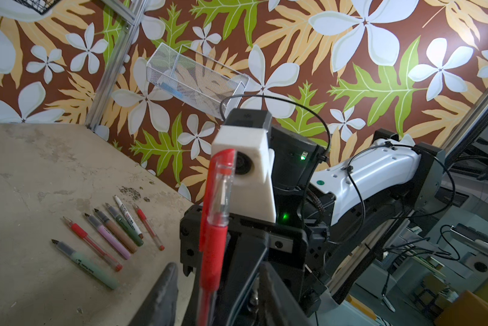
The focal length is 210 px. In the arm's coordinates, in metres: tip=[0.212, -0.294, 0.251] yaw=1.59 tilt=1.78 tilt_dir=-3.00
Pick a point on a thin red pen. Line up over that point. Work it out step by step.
Thin red pen: pixel (212, 253)
Spot straight below the gripper: (192, 316)
Error right in the image ≈ -0.008 m (measured in the arm's xy plane; from this camera angle, the point appears right of the landing spot)
Error up in the image ≈ -0.002 m
Image right, in the arm's axes = (cos(yaw), sin(yaw)) = (cos(1.59), sin(1.59)) = (-0.019, 1.000)
Image up, in the arm's axes = (-sin(yaw), cos(yaw)) = (-1.000, -0.019)
Move = error right * image right + error up * image up = -0.008 * (-0.019, 1.000) + (-0.002) * (-1.000, -0.019) = (0.002, -0.008) m
New position = tip + move = (0.212, -0.294) + (0.002, -0.008) = (0.214, -0.302) m
Distance to move = sqrt(0.002^2 + (-0.008)^2) = 0.008 m
Lined up before moving (within 0.02 m)? 0.008 < 0.02, so yes
